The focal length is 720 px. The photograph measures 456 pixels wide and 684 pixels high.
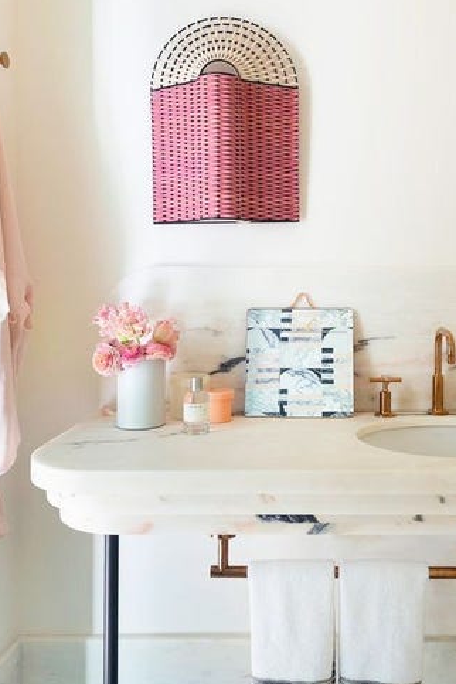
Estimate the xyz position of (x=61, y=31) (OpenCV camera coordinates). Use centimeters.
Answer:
(-42, -79, 186)

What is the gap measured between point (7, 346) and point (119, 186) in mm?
544

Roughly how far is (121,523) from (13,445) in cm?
37

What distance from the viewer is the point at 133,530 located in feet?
4.20

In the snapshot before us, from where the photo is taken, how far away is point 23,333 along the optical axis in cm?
169

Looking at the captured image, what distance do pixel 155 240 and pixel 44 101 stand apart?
1.49 ft

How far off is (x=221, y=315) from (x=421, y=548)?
781 mm

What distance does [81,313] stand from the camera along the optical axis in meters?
1.87

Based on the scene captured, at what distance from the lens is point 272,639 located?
1.42 m

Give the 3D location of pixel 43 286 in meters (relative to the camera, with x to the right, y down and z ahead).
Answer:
(-0.47, -0.14, 1.87)

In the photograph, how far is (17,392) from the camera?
1882 millimetres

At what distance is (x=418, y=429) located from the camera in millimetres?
1675

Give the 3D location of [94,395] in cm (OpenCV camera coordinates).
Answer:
(-34, 14, 187)

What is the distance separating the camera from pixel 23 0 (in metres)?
1.86

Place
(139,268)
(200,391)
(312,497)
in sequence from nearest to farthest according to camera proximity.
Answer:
(312,497), (200,391), (139,268)

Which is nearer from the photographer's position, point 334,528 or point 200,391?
point 334,528

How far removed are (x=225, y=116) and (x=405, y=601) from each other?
3.83 ft

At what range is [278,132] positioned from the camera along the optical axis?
1.80 metres

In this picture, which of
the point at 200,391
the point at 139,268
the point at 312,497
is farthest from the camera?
the point at 139,268

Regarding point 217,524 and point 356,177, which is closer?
point 217,524

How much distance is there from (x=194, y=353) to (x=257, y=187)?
446 mm

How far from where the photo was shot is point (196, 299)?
1836 mm

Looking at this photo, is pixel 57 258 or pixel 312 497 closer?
pixel 312 497
